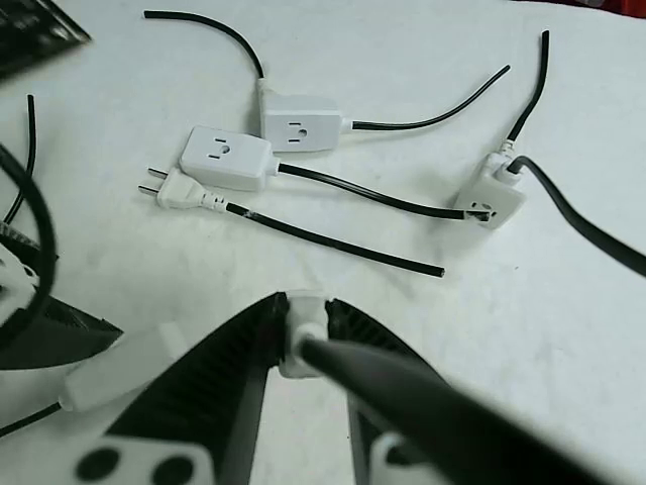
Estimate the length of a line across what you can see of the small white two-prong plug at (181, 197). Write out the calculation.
Physical size ≈ 2.0 cm
Edge pixels: (175, 209), (193, 178)
Size in the image = √((193 - 175)² + (209 - 178)²) = 36 px
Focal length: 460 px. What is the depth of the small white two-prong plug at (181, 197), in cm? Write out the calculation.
Depth = focal length · physical size / size in the image = 460 · 2.0 / 36 = 25.6 cm
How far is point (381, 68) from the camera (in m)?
0.334
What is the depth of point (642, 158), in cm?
31.0
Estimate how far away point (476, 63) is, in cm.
34.1
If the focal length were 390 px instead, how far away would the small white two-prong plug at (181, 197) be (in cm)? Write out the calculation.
Depth = focal length · physical size / size in the image = 390 · 2.0 / 36 = 21.7 cm
